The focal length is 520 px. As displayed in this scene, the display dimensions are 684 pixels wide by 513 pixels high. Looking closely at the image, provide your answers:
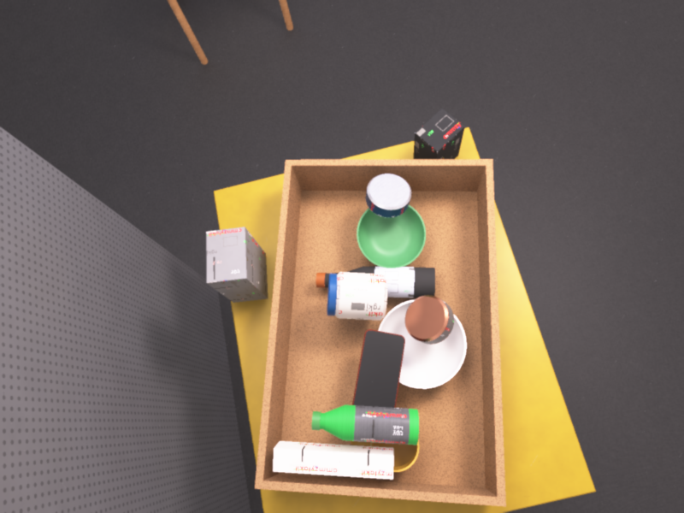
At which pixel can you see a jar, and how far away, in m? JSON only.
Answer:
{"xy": [356, 296], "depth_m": 0.912}

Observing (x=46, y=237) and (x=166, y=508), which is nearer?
(x=46, y=237)

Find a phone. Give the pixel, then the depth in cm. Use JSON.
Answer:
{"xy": [379, 369], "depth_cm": 91.7}

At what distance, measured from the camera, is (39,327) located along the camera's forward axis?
2.658 feet

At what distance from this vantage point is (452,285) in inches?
40.80

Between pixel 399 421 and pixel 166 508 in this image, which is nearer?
pixel 399 421

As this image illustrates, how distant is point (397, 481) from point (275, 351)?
323mm

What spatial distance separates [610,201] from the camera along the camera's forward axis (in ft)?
5.859

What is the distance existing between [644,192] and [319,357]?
1.388 m

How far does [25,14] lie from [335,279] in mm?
2279

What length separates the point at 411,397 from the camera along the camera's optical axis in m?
0.980

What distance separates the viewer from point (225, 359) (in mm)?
1724

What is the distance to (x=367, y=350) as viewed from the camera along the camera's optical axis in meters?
0.927

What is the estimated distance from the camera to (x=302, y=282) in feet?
3.513

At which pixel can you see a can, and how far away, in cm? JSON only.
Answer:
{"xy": [388, 195], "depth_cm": 97.7}

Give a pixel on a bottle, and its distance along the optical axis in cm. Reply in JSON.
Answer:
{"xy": [370, 424], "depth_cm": 83.6}

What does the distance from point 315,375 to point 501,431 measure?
0.357 meters

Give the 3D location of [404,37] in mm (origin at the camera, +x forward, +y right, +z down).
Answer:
(2077, 251, -877)

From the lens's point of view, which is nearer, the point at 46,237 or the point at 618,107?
the point at 46,237

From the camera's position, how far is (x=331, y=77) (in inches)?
80.92

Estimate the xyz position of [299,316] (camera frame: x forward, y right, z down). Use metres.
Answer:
(1.049, -0.086, 0.122)
